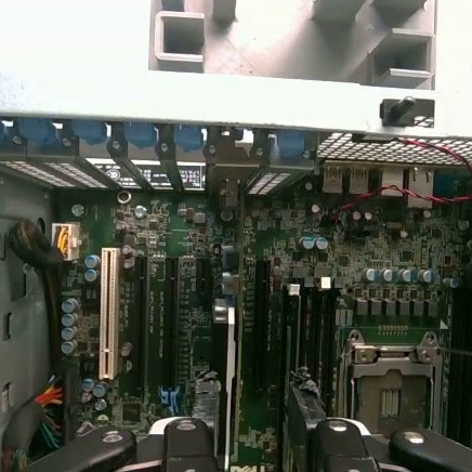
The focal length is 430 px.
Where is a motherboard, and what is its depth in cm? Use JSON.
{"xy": [202, 307], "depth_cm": 29.4}
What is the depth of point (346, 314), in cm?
30.1
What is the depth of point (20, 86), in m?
0.137
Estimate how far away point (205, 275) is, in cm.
29.1
